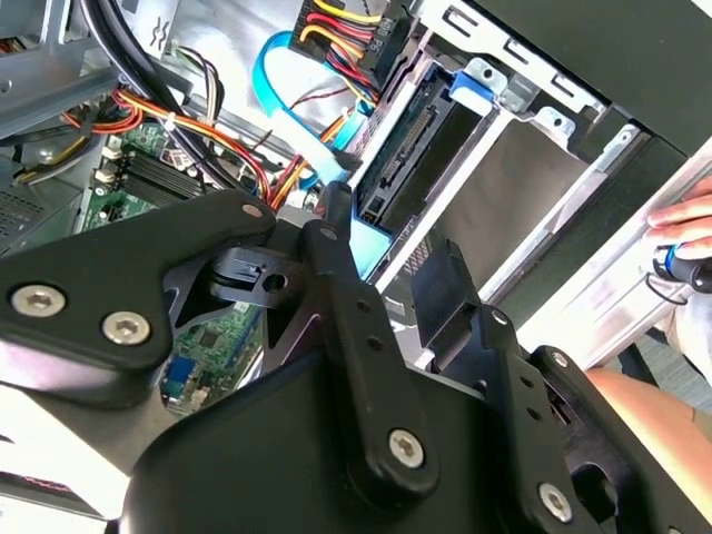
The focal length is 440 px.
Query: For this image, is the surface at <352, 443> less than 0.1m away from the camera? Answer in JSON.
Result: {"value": true}
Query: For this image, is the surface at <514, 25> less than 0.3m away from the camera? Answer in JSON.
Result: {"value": true}
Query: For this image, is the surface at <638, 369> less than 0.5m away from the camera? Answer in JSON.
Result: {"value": false}
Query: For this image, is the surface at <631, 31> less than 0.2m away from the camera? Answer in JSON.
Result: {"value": true}
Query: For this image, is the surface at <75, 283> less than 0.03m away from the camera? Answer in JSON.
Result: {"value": false}
